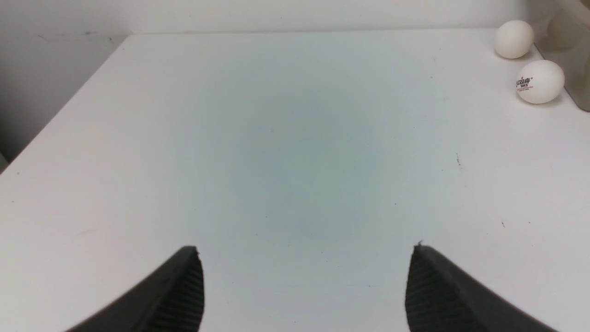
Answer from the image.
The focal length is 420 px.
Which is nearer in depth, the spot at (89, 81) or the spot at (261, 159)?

The spot at (261, 159).

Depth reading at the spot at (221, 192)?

34.1cm.

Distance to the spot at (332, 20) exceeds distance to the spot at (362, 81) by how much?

9.6cm.

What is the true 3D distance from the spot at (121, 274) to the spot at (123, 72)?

29.4cm.

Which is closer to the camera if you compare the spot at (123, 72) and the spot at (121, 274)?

The spot at (121, 274).

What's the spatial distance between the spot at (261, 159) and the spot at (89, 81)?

25.7cm.

